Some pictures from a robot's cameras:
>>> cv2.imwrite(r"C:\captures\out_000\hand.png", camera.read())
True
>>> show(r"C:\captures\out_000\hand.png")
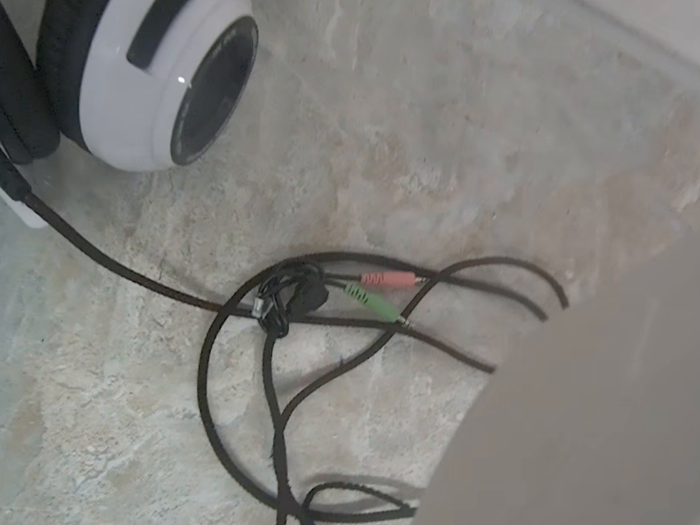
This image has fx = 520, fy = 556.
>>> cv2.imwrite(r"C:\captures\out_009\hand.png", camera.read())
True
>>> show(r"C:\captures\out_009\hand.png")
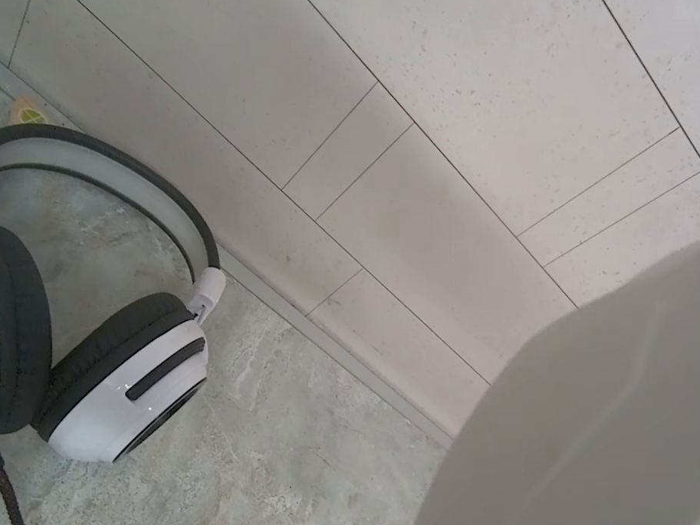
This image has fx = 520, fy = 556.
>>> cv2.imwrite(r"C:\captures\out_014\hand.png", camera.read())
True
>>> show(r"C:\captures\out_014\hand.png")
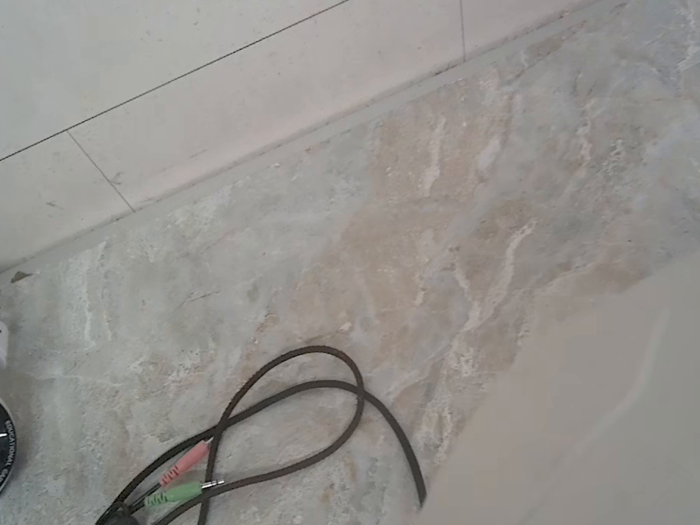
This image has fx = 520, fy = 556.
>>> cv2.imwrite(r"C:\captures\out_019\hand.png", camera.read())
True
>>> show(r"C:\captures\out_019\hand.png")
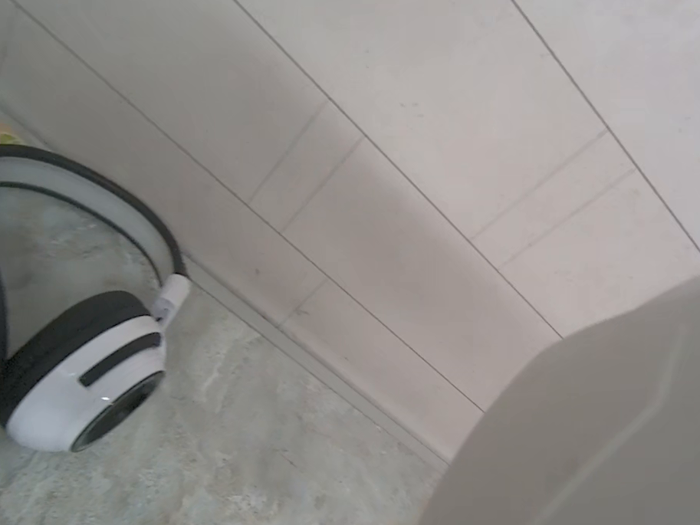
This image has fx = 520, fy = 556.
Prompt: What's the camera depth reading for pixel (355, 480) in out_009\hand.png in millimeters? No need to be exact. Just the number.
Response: 437

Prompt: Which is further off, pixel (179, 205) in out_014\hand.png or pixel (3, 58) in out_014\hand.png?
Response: pixel (179, 205) in out_014\hand.png

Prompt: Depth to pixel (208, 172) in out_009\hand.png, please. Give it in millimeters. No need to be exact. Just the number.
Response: 461

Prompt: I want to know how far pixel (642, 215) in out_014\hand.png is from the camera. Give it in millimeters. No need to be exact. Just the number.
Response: 346

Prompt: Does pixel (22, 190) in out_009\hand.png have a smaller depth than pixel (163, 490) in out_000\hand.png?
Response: No

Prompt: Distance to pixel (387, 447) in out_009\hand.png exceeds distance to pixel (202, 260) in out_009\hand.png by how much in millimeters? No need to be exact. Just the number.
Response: 68

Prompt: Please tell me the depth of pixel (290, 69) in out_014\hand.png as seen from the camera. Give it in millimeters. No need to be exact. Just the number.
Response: 457

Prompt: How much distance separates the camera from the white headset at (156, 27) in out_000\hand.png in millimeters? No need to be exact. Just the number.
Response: 198

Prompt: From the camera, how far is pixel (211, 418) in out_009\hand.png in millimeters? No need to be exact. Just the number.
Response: 381

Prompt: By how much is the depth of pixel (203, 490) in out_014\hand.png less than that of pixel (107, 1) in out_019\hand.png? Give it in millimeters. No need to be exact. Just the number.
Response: 104

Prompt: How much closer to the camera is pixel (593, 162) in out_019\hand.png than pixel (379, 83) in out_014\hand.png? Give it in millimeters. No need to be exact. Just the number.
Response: 97

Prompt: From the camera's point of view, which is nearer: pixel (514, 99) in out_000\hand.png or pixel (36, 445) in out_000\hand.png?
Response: pixel (36, 445) in out_000\hand.png

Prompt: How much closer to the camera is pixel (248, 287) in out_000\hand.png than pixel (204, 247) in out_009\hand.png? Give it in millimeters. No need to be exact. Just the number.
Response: 142

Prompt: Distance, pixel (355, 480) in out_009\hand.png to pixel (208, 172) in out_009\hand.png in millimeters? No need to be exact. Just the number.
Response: 282

